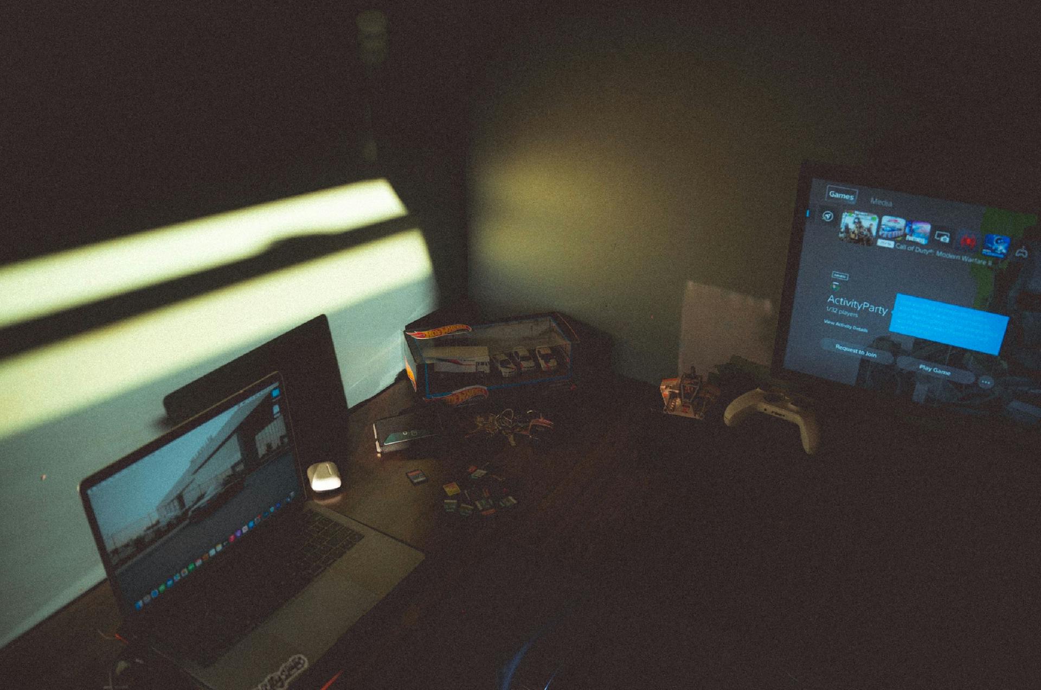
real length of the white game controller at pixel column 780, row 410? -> 0.131 m.
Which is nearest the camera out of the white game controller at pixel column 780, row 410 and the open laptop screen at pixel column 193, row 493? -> The open laptop screen.
